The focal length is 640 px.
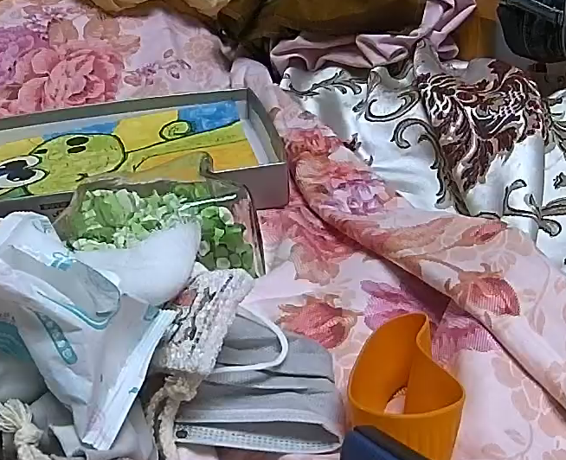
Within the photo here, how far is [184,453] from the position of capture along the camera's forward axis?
0.271 meters

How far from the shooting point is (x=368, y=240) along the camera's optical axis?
1.459ft

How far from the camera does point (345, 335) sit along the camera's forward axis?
0.364 m

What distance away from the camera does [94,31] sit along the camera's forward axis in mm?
836

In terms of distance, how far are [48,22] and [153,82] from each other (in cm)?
20.0

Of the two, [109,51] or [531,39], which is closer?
[531,39]

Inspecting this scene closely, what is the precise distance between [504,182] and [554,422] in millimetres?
202

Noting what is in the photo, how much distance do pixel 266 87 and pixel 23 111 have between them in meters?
0.308

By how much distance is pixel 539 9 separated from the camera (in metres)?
0.501

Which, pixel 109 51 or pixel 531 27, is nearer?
pixel 531 27

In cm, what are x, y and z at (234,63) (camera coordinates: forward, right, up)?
(84.8, -6.0, 22.5)

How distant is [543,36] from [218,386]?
41.9cm

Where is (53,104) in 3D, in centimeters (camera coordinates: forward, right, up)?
(76.3, -28.4, 16.3)

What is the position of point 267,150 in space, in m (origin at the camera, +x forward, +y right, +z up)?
(0.613, -0.013, 0.075)

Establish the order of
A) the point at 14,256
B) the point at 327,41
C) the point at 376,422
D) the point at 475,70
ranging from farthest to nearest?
the point at 327,41 > the point at 475,70 > the point at 376,422 > the point at 14,256

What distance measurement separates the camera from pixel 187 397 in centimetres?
26.5

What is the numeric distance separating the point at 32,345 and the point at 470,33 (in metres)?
0.640

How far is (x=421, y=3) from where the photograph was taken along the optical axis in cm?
65.8

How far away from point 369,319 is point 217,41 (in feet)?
2.010

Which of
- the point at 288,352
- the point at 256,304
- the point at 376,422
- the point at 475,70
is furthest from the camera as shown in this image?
the point at 475,70

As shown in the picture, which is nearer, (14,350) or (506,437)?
(14,350)

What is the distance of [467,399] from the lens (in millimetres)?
291

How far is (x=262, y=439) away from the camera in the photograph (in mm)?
277
